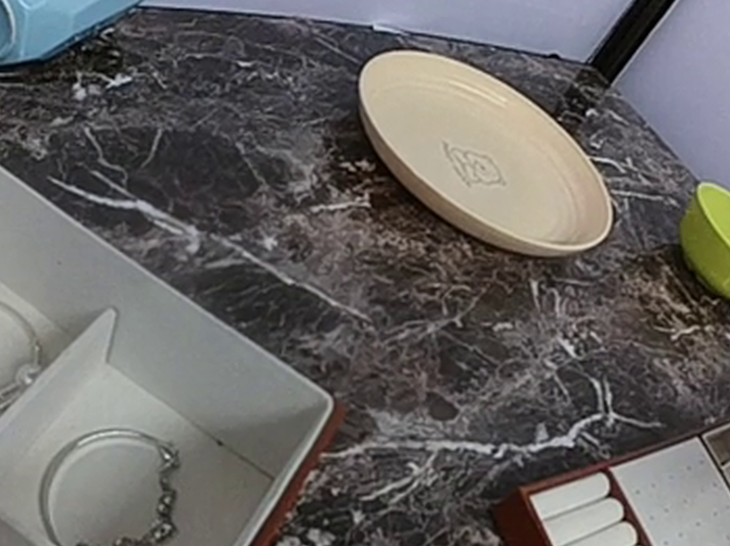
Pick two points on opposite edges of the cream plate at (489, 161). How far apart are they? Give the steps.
Actual size ~ 19.4 cm
Edge pixels: (361, 75), (604, 237)
Apparent size = sqrt((604 - 361)**2 + (237 - 75)**2) = 292 px
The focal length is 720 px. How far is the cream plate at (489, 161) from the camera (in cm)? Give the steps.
Depth = focal length * actual size / apparent size = 720 * 19.4 / 292 = 47.8 cm
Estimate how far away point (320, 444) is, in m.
0.221
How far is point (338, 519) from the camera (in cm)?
27.5
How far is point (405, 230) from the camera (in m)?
0.412
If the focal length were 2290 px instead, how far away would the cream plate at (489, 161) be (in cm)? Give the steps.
Depth = focal length * actual size / apparent size = 2290 * 19.4 / 292 = 152.1 cm
